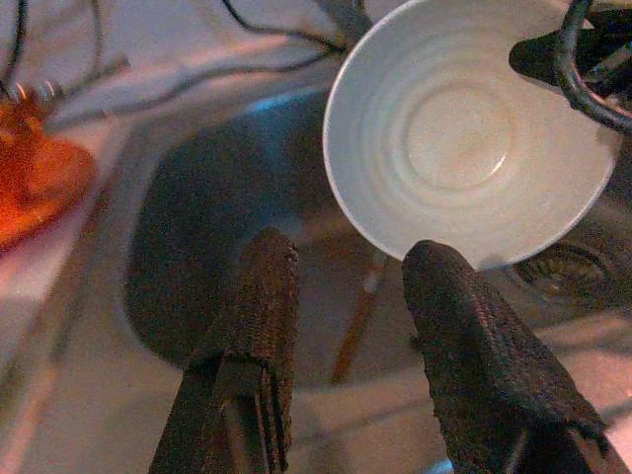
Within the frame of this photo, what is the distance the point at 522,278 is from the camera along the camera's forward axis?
1.364 feet

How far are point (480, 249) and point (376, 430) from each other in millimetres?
145

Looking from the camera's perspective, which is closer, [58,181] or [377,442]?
[377,442]

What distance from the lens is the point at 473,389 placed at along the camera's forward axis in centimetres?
6.6

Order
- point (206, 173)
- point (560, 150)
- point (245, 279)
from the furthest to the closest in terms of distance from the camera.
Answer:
point (206, 173), point (560, 150), point (245, 279)

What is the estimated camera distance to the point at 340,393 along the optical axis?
0.457ft

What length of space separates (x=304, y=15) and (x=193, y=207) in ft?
0.85

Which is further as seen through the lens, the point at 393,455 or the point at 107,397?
the point at 107,397

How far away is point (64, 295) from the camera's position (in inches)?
8.49

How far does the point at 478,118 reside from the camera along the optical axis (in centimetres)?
23.6

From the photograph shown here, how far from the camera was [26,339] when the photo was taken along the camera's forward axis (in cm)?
19.3

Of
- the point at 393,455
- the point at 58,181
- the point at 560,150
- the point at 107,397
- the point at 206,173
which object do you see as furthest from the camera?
the point at 206,173

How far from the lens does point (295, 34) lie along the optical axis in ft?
1.46

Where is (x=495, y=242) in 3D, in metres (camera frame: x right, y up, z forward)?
(0.104, 0.000, 0.234)

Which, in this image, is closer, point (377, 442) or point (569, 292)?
point (377, 442)

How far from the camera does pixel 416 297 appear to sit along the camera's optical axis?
0.09 metres

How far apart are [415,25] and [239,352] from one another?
0.21 meters

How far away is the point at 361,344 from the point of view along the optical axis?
0.36 metres

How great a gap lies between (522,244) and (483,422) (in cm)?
18.9

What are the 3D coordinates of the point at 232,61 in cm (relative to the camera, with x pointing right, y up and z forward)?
(-9.7, 20.5, 44.6)

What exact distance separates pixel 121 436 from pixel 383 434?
94mm

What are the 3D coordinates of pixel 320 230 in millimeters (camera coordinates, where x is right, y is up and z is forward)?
(2, 13, 462)

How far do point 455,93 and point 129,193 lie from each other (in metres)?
0.24
